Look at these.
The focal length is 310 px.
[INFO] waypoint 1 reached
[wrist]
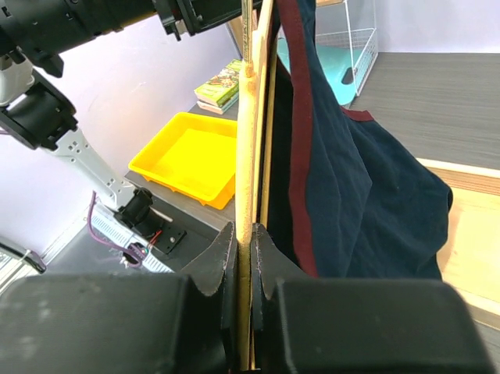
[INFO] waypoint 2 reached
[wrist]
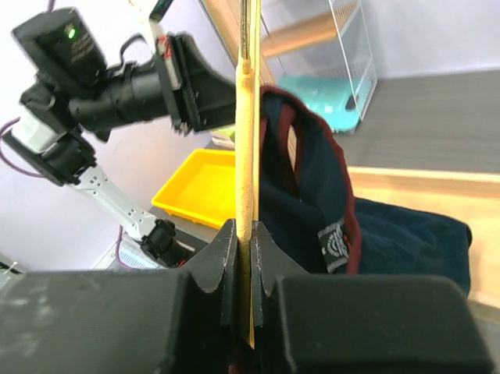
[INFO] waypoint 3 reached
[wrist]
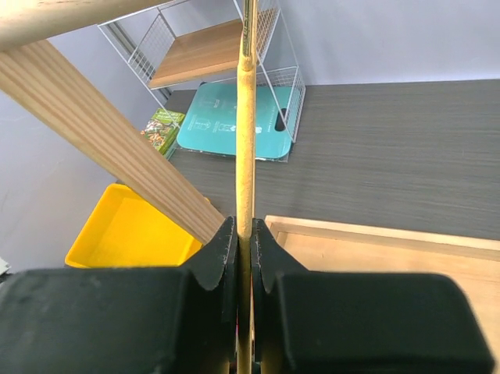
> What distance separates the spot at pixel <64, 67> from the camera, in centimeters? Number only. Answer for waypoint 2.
28.1
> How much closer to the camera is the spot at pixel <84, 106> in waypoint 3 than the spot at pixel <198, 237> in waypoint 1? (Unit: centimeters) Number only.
46.0
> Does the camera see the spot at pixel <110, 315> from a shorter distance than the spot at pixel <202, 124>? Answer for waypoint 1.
Yes.
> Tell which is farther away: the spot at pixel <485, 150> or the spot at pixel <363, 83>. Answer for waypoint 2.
spot at pixel <363, 83>
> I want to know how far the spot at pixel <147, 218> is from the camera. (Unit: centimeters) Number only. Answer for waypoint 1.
71.8
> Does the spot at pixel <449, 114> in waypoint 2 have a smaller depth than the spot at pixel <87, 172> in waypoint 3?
Yes.
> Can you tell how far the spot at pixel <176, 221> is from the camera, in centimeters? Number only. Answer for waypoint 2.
94.9
